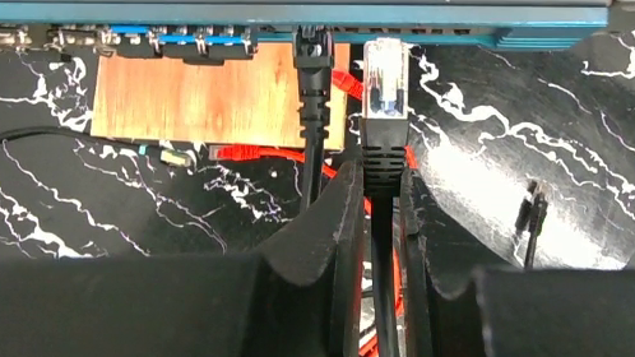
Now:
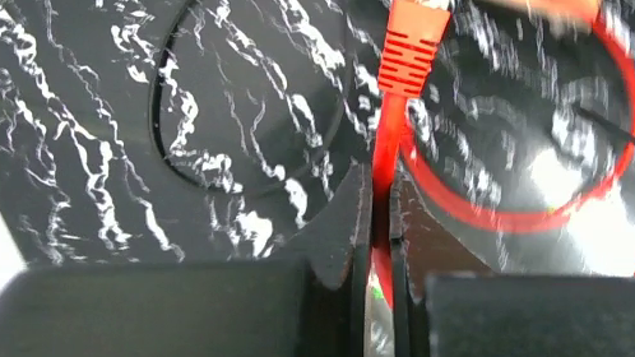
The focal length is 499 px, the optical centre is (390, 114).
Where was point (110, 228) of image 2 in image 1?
out of view
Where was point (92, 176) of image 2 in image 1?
out of view
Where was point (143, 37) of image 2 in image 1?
out of view
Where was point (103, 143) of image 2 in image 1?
out of view
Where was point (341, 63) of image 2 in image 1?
hidden
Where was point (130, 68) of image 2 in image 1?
out of view
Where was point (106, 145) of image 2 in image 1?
out of view
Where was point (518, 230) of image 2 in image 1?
out of view
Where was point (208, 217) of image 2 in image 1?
out of view
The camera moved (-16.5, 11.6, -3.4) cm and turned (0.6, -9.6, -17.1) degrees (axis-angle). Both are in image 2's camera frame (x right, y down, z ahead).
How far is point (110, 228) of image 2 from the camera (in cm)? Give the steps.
Match in image 1: out of view, so can't triangulate
Estimated depth: about 51.9 cm
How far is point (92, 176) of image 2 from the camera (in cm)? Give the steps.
Match in image 1: out of view, so can't triangulate
Estimated depth: about 53.2 cm
